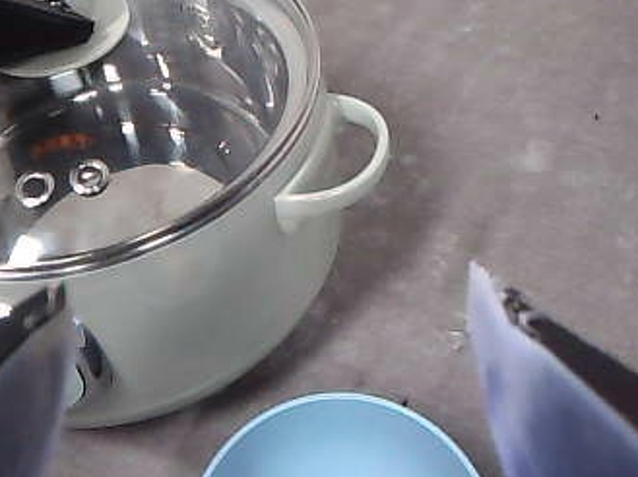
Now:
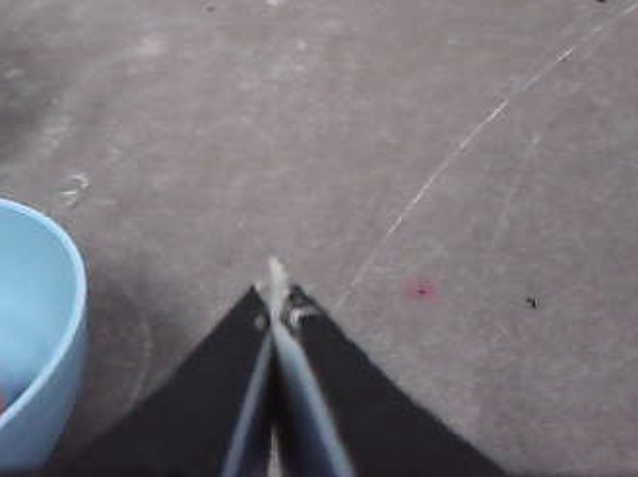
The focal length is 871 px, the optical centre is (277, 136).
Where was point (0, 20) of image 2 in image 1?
[398, 79]
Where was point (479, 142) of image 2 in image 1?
out of view
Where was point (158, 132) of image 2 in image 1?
[535, 282]
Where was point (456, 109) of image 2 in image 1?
out of view
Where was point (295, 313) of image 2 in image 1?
on the gripper
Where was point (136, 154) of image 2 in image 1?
hidden
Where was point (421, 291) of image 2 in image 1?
out of view
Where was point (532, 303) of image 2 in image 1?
out of view
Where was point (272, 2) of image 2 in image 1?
out of view
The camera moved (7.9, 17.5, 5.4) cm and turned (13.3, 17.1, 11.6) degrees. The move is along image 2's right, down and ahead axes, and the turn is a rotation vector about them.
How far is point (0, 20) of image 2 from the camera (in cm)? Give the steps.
Match in image 1: (398, 79)
Lens distortion: small
Without the rotation = (398, 79) rotated by (-13.3, -17.1, -11.6) degrees = (143, 286)
Disparity in y = 286 − 20 = 266 px
Pixels from centre = 286 − 136 = 150 px
Depth = (focal length × move down − pixels from centre × move ahead) / disparity = (871 × 17.5 − 150 × 5.4) / 266 = (15242.5 − 810) / 266 = 14432.5 / 266 = 54.3 cm
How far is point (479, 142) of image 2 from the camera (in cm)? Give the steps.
Match in image 1: out of view, so can't triangulate
Depth by eye ≈ 38.3 cm
